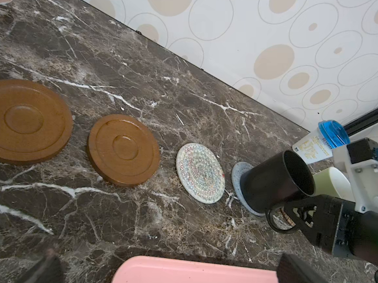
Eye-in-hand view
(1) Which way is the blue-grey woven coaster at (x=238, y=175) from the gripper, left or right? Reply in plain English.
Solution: Going by the photo, right.
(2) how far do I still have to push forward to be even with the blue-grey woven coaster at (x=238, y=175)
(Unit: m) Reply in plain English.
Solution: Something like 0.299 m.
